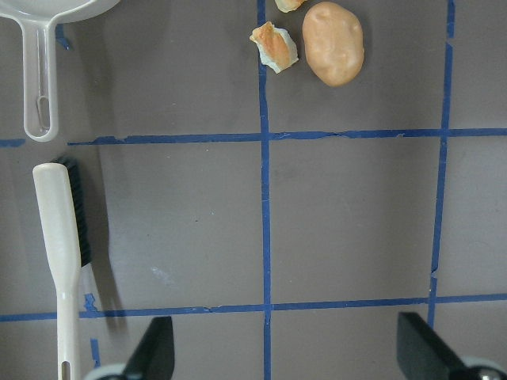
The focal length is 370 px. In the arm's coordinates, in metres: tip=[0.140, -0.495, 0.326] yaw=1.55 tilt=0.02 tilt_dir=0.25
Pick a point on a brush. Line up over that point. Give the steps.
Brush: at (57, 181)
Where the gripper would land: (263, 200)
Offset right in the image ~ -0.237 m
Offset up in the image ~ 0.038 m
Image right, in the arm's axes = (cos(yaw), sin(yaw)) = (cos(1.55), sin(1.55)) = (0.021, 1.000)
Image up, in the arm's axes = (-sin(yaw), cos(yaw)) = (-1.000, 0.021)
Move = offset right * image right + offset up * image up = -0.237 * (0.021, 1.000) + 0.038 * (-1.000, 0.021) = (-0.043, -0.236) m
New position = tip + move = (0.140, -0.495) + (-0.043, -0.236) = (0.097, -0.731) m
Length of the move = sqrt((-0.043)**2 + (-0.236)**2) = 0.240 m
Lined up before the move (within 0.02 m)? 0.240 >= 0.02, so no
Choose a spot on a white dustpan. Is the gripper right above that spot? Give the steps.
White dustpan: at (37, 17)
Where the gripper would land: (263, 200)
Offset right in the image ~ -0.248 m
Offset up in the image ~ 0.220 m
Image right, in the arm's axes = (cos(yaw), sin(yaw)) = (cos(1.55), sin(1.55)) = (0.021, 1.000)
Image up, in the arm's axes = (-sin(yaw), cos(yaw)) = (-1.000, 0.021)
Move = offset right * image right + offset up * image up = -0.248 * (0.021, 1.000) + 0.220 * (-1.000, 0.021) = (-0.225, -0.243) m
New position = tip + move = (0.140, -0.495) + (-0.225, -0.243) = (-0.085, -0.738) m
Length of the move = sqrt((-0.225)**2 + (-0.243)**2) = 0.331 m
Lined up (within 0.02 m)? 0.331 >= 0.02, so no
